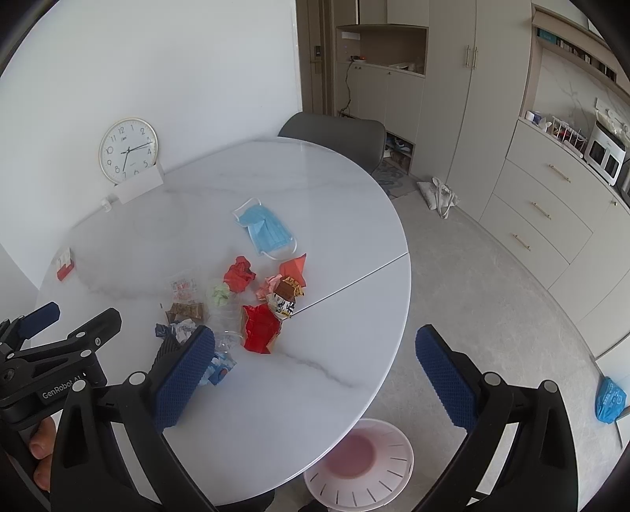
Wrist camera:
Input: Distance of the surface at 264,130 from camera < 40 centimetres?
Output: No
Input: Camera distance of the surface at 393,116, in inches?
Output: 73.1
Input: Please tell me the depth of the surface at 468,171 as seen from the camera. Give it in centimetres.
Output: 147.3
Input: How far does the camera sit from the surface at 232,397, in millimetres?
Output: 319
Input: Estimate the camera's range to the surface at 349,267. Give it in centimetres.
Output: 47.4
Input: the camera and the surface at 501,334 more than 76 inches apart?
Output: No
